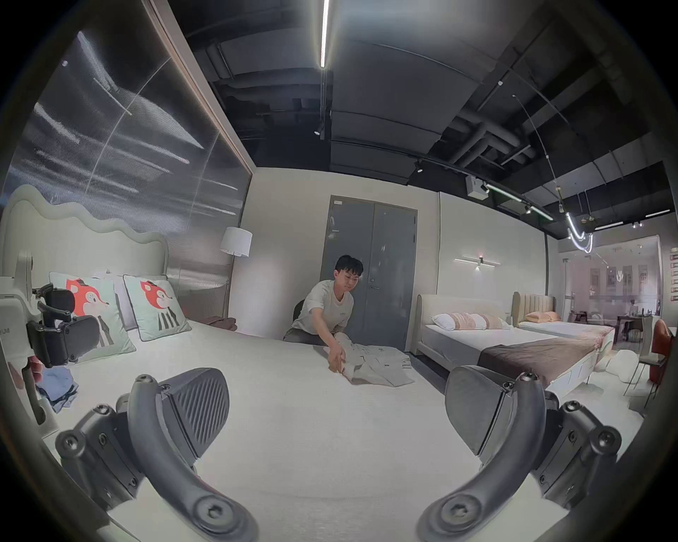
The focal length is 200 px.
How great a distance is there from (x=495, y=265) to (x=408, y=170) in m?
2.447

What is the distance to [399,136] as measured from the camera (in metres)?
1.973

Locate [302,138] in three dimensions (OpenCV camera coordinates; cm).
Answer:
(-65.4, -237.1, 301.2)

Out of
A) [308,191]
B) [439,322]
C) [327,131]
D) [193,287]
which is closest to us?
[193,287]

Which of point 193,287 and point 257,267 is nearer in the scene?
point 193,287

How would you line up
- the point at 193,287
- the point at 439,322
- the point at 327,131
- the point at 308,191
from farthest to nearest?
the point at 308,191
the point at 439,322
the point at 327,131
the point at 193,287

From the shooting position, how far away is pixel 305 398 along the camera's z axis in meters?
0.626

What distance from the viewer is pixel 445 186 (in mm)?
3162

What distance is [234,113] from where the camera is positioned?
2.534 m

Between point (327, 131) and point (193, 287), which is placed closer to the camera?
point (193, 287)

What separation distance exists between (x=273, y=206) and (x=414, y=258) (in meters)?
2.339

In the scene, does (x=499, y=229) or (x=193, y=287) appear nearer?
(x=193, y=287)

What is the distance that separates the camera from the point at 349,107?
5.370ft

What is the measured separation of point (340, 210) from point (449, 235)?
6.193 ft

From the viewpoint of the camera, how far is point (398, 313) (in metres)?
2.947

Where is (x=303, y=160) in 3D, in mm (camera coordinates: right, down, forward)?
(-600, -1866, 2993)

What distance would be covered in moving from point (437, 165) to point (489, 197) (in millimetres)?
1364

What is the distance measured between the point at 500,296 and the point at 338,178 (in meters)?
3.710

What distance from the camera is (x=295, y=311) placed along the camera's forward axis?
1961 mm

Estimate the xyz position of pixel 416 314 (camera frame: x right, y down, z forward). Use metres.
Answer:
(1.194, 0.657, 2.910)

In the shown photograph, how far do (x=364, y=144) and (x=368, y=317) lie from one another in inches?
94.71

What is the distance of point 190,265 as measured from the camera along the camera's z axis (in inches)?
69.70

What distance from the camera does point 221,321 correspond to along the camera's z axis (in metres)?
1.737
